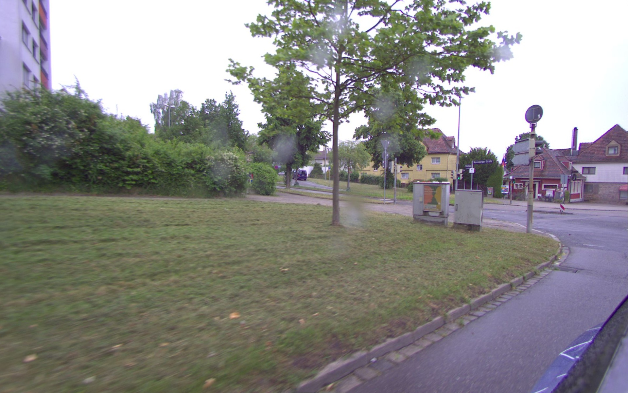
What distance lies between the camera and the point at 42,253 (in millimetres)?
4301

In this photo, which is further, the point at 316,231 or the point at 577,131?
the point at 577,131

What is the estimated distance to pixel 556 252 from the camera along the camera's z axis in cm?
782

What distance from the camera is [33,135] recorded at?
11389 millimetres

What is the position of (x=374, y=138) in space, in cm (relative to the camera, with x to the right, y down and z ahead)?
(945, -756, 4724)

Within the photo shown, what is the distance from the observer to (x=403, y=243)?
731 cm

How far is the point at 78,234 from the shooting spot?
5243mm

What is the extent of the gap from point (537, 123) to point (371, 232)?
717 centimetres

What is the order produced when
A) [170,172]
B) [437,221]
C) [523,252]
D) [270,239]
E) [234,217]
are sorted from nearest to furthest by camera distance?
1. [270,239]
2. [523,252]
3. [234,217]
4. [437,221]
5. [170,172]

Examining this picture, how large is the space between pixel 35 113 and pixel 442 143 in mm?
56813

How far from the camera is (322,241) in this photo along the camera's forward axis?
6.86 meters

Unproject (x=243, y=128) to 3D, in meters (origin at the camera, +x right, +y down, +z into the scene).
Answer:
(-6.82, -6.40, 33.46)

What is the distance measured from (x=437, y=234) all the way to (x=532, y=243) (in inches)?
95.4

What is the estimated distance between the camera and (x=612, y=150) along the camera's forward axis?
47.4 metres

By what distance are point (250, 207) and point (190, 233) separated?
16.3ft

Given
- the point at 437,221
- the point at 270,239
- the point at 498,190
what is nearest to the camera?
the point at 270,239

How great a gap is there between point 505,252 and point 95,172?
46.2ft

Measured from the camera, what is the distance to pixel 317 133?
27.5m

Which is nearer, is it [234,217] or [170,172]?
[234,217]

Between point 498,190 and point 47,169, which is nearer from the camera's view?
point 47,169

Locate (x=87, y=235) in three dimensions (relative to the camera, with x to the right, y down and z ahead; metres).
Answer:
(-3.63, 0.67, 5.30)

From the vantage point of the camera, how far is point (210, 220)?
787cm

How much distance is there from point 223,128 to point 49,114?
803 inches
